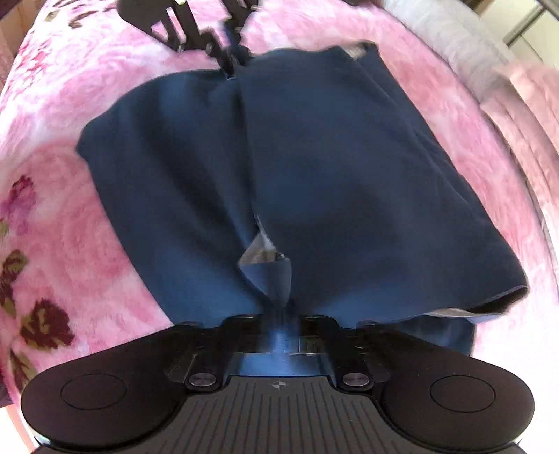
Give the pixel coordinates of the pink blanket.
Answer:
[52,244]

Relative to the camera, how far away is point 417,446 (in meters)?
0.034

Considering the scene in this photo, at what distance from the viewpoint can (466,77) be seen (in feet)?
1.464

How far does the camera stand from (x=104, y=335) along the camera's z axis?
0.651ft

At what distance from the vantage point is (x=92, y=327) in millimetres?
199

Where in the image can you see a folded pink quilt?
[531,104]

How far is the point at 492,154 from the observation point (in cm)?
43.4
